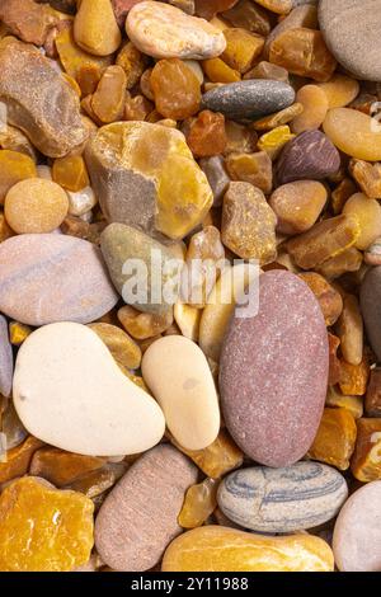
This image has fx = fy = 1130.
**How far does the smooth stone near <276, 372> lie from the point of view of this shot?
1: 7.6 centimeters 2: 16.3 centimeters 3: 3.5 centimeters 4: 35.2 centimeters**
4

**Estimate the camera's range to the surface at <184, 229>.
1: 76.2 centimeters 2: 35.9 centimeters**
2

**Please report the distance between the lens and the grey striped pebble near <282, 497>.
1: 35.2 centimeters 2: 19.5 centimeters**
1

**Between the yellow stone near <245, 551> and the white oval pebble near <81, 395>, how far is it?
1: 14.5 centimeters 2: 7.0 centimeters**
2

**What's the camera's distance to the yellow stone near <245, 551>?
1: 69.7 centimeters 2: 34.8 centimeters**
2

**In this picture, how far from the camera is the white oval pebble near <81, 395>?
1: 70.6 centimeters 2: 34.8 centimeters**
2

